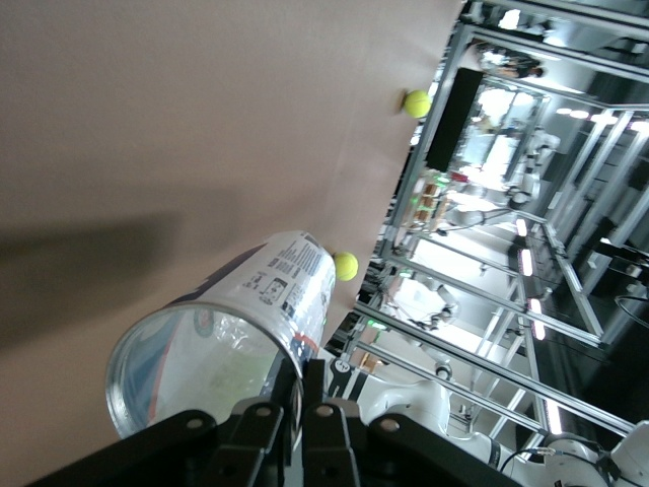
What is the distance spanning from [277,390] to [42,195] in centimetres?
18.0

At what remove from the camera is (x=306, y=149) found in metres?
0.541

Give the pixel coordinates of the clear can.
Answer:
(228, 335)

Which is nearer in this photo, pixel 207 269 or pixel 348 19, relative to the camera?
pixel 207 269

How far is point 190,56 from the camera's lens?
277 millimetres

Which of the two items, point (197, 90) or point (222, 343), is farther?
point (197, 90)

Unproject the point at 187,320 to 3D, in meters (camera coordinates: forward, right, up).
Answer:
(0.173, -0.062, -0.032)

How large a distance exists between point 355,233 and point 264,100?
0.727 m

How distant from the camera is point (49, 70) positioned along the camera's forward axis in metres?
0.195

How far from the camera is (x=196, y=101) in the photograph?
0.301 meters

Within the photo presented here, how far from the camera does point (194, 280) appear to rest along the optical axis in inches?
15.65

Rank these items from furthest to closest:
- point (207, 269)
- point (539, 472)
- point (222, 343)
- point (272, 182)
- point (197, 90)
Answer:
point (539, 472)
point (272, 182)
point (207, 269)
point (197, 90)
point (222, 343)

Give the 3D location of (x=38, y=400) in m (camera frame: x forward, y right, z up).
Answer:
(0.270, -0.200, -0.105)

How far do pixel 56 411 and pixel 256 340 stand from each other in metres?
0.207

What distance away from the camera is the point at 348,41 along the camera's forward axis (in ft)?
1.731

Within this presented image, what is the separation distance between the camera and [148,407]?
0.153 meters

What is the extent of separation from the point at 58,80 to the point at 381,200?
3.695 ft

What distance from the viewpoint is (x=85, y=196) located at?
242mm
